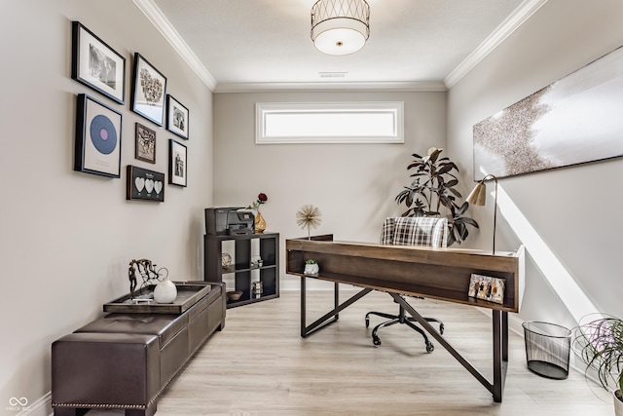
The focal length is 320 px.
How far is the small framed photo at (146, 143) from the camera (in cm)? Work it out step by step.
Endpoints: (145, 126), (145, 162)
True size ≈ 29.9 cm
Size in pixels = 162 - 126 = 36 px
Depth = focal length × true size / size in pixels = 320 × 29.9 / 36 = 265.8 cm
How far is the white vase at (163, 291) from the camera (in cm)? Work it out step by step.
Endpoints: (165, 279), (165, 303)
True size ≈ 16.9 cm
Size in pixels = 303 - 279 = 24 px
Depth = focal length × true size / size in pixels = 320 × 16.9 / 24 = 225.3 cm
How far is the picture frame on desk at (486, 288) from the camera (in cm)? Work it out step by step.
Endpoints: (468, 286), (504, 292)
True size ≈ 21.3 cm
Size in pixels = √((504 - 468)² + (292 - 286)²) = 36 px
Depth = focal length × true size / size in pixels = 320 × 21.3 / 36 = 189.3 cm
